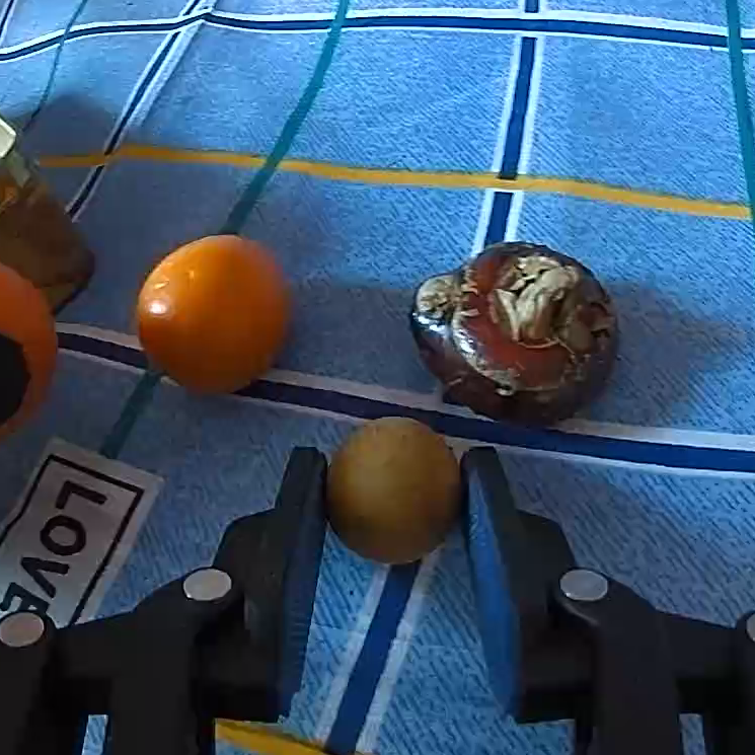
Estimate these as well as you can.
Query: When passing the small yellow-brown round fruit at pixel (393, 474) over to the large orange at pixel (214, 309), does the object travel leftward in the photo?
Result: yes
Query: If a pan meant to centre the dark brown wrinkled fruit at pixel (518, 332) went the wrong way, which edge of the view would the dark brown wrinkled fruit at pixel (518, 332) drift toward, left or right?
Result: right
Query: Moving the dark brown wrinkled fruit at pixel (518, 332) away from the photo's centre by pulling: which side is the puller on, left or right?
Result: right
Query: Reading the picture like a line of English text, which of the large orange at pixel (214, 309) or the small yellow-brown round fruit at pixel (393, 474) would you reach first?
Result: the large orange
